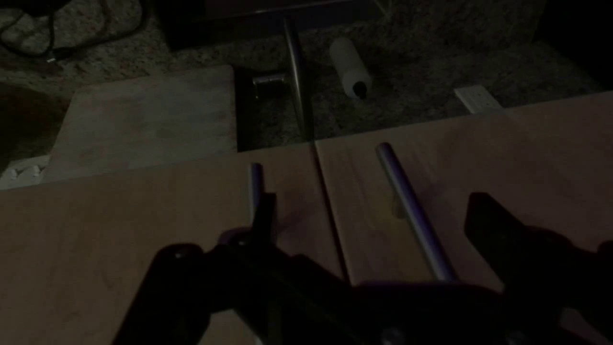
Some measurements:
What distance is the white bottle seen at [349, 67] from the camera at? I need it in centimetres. Somewhere near 75.6 cm.
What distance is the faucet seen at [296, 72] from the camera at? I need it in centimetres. Somewhere near 53.7 cm.
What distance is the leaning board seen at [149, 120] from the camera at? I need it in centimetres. Somewhere near 74.4 cm.
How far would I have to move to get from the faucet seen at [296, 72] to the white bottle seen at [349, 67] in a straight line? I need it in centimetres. roughly 25.4 cm
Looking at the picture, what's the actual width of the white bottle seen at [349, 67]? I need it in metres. 0.059 m or so.
